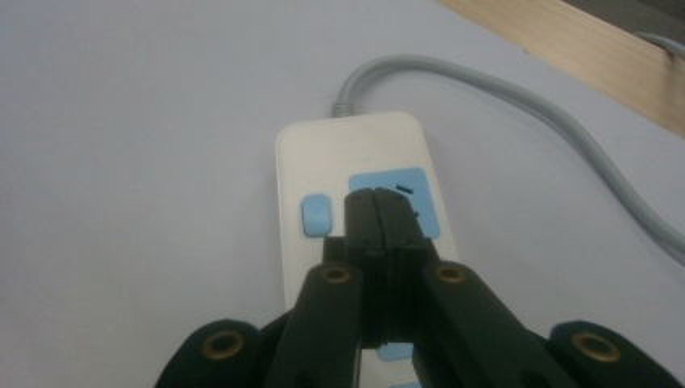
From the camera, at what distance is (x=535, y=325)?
158 mm

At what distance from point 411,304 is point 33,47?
0.29m

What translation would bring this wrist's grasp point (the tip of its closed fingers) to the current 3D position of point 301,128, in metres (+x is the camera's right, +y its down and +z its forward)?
(-0.028, -0.038, 0.057)

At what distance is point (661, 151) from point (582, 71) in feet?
0.26

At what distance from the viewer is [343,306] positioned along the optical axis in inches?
2.50

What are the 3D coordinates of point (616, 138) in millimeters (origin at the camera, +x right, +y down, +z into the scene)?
(159, -32, 202)

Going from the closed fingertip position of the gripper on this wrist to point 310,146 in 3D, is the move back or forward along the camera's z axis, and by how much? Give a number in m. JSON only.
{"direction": "forward", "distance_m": 0.052}

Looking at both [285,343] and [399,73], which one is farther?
[399,73]

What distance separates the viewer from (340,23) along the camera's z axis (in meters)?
0.24

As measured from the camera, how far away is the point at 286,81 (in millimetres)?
220

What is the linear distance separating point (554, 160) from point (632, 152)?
46 millimetres

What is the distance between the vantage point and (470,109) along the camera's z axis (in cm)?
21.1

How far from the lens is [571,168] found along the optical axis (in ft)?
0.63

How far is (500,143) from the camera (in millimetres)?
200

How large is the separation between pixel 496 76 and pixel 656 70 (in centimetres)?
13.1

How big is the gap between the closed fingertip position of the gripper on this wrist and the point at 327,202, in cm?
4.1

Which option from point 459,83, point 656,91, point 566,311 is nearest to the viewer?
point 566,311

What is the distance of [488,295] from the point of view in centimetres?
6.6

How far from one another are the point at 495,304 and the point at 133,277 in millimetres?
165

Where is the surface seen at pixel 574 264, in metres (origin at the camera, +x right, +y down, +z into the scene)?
(0.113, 0.034, 0.170)

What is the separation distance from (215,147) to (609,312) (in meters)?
0.21

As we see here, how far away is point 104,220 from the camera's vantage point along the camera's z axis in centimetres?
17.9

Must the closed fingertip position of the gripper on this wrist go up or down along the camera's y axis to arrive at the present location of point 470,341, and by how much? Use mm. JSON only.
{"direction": "down", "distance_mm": 16}

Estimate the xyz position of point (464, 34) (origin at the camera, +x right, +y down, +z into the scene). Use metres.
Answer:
(0.084, -0.108, 0.238)

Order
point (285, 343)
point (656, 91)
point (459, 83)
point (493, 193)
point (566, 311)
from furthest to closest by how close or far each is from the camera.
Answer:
point (656, 91)
point (459, 83)
point (493, 193)
point (566, 311)
point (285, 343)

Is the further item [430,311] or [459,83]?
[459,83]
